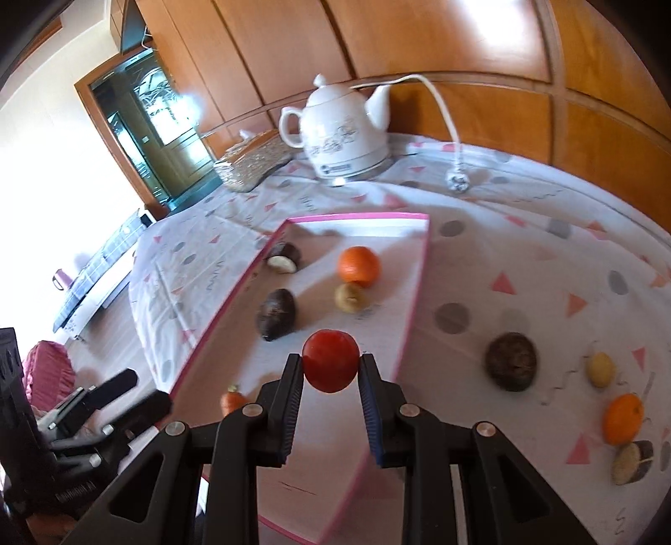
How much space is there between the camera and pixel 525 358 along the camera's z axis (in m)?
0.137

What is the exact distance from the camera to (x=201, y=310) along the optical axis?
317mm

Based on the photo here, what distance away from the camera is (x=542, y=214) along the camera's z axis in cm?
23.0

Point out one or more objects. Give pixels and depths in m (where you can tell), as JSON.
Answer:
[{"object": "red tomato", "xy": [331, 361], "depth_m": 0.113}, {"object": "pink-rimmed tray", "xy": [413, 302], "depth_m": 0.185}, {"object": "small yellow fruit", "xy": [601, 369]}, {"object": "dark round fruit", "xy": [512, 361], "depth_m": 0.140}]

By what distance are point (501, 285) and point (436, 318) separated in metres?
0.075

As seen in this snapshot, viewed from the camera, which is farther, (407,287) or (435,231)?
(435,231)

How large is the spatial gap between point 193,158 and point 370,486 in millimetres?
4574

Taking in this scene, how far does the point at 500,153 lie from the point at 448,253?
23.4 centimetres

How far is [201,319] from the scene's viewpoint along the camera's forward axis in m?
0.305

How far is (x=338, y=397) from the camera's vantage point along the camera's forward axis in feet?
0.605

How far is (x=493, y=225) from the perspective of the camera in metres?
0.239

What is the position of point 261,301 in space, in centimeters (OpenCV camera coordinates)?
(-7.6, 1.1, 28.3)

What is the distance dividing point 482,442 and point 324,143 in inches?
16.63

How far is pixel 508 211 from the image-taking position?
0.772 ft

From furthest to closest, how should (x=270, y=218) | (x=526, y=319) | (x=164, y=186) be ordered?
(x=164, y=186), (x=270, y=218), (x=526, y=319)

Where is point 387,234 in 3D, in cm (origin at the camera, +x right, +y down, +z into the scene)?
(6.5, -6.6, 28.1)

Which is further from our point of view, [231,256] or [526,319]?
[231,256]

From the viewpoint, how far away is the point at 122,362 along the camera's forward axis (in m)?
1.210
